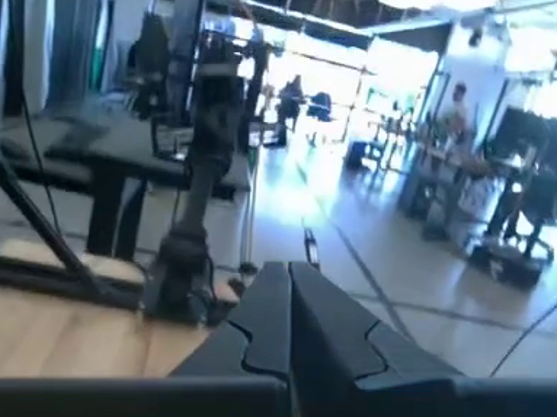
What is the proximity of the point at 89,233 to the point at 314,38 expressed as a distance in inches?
172.36

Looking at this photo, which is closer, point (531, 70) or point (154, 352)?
point (154, 352)

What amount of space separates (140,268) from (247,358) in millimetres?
923

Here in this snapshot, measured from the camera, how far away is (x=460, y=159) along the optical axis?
15.979 ft

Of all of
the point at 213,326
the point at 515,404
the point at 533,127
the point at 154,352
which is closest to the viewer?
the point at 515,404

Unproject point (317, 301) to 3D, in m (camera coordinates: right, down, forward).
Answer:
(0.007, 0.016, 0.083)

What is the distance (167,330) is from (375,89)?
15.831 feet

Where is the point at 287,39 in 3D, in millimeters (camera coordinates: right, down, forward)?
(88, -1832, 5096)

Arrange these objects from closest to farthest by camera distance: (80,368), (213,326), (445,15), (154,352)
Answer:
(80,368) → (154,352) → (213,326) → (445,15)

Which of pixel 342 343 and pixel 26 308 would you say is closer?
pixel 342 343

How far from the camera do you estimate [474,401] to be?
0.037m

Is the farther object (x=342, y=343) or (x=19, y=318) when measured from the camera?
(x=19, y=318)

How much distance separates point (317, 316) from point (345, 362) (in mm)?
14

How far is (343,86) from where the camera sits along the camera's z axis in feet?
17.062

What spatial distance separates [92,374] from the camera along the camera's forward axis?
639 mm

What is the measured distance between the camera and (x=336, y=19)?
16.638 ft

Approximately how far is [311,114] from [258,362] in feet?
17.409

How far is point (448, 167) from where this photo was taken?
4.904 m

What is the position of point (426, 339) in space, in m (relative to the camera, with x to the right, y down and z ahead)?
(0.856, 0.759, 2.806)

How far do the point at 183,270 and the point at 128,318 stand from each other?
12.2 cm

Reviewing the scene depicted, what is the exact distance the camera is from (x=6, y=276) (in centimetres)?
77.2

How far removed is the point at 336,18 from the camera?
5071mm

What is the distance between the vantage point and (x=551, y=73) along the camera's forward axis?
16.283ft
